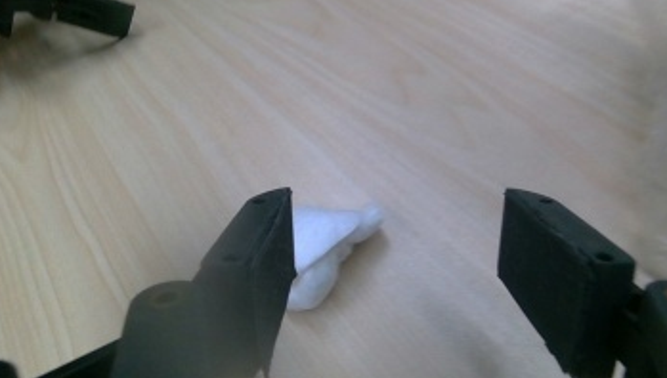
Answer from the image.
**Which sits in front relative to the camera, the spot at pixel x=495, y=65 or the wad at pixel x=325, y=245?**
the wad at pixel x=325, y=245

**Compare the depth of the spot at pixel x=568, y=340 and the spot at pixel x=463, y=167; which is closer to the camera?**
the spot at pixel x=568, y=340

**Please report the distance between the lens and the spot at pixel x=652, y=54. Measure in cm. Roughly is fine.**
19 cm

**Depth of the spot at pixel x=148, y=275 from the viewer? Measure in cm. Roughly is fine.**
18 cm

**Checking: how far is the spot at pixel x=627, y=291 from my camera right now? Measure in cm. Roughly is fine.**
7 cm

